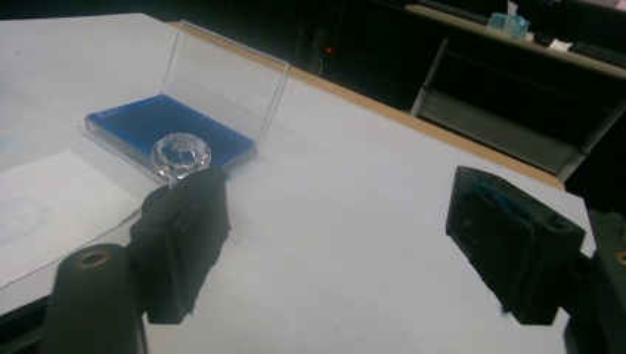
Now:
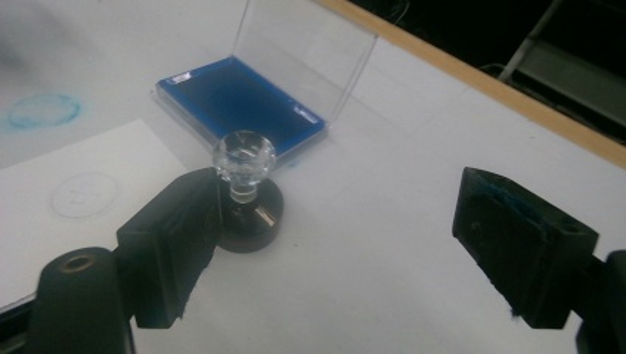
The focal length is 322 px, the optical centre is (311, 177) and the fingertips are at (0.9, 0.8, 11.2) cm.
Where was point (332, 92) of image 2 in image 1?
[256, 119]
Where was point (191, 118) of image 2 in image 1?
[123, 146]
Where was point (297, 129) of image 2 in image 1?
[228, 148]
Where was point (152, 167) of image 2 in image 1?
[85, 190]
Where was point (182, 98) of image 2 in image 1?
[113, 128]
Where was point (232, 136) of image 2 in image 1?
[167, 139]
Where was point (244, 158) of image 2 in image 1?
[181, 156]
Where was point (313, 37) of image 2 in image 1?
[235, 80]
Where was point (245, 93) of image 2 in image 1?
[177, 123]
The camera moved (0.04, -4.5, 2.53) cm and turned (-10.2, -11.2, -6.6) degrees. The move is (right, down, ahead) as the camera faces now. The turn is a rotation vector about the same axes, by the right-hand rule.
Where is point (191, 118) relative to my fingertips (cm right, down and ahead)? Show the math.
Match in image 1: (123, 146)
Lens distortion: small
Corrected for the turn = (123, 146) rotated by (10.2, 11.2, 6.6) degrees = (202, 75)
Parallax in y = 75 - 118 = -43 px
Pixels from centre = 75 - 177 = -102 px
Depth = (focal length * move down - pixels from centre * move ahead) / parallax = (322 * (-4.5) - (-102) * 2.53) / (-43) = (-1449 - (-258.06)) / (-43) = -1190.94 / (-43) = 27.7 cm
Right of the camera = (x - centre x) * depth / focal length = (191 - 311) * 27.7 / 322 = -10.3 cm
Down from the camera = (y - centre y) * depth / focal length = (118 - 177) * 27.7 / 322 = -5.1 cm
From the fingertips = (right, down, depth) - fingertips = (-10.3, -5.1, 27.7) - (0.9, 0.8, 11.2) = (-11.2, -5.9, 16.5) cm
Would the fingertips close on that exact spot? no
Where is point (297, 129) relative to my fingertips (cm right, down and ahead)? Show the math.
Match in image 1: (228, 148)
Lens distortion: small
Corrected for the turn = (228, 148) rotated by (10.2, 11.2, 6.6) degrees = (298, 84)
Parallax in y = 84 - 129 = -45 px
Pixels from centre = 84 - 177 = -93 px
Depth = (focal length * move down - pixels from centre * move ahead) / parallax = (322 * (-4.5) - (-93) * 2.53) / (-45) = (-1449 - (-235.29)) / (-45) = -1213.71 / (-45) = 27.0 cm
Right of the camera = (x - centre x) * depth / focal length = (297 - 311) * 27.0 / 322 = -1.2 cm
Down from the camera = (y - centre y) * depth / focal length = (129 - 177) * 27.0 / 322 = -4.0 cm
From the fingertips = (right, down, depth) - fingertips = (-1.2, -4.0, 27.0) - (0.9, 0.8, 11.2) = (-2.1, -4.8, 15.8) cm
Would the fingertips close on that exact spot? no
